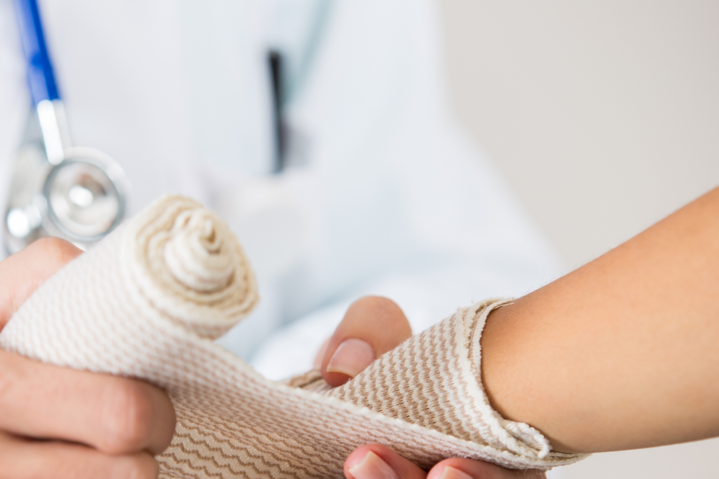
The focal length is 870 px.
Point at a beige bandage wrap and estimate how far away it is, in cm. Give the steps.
Position in the image: (242, 409)
Opposite edges: (20, 309), (577, 459)
Size in pixels = √((577 - 20)² + (459 - 309)²) = 577 px
True size ≈ 17.7 cm
Depth = focal length · true size / size in pixels = 870 · 17.7 / 577 = 26.7 cm
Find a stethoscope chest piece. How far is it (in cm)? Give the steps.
Position in the image: (64, 197)
Opposite edges: (7, 206), (125, 187)
Size in pixels = √((125 - 7)² + (206 - 187)²) = 120 px
True size ≈ 5.3 cm
Depth = focal length · true size / size in pixels = 870 · 5.3 / 120 = 38.4 cm
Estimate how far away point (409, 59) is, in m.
0.542
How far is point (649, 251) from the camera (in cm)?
25.7
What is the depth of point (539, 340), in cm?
27.9
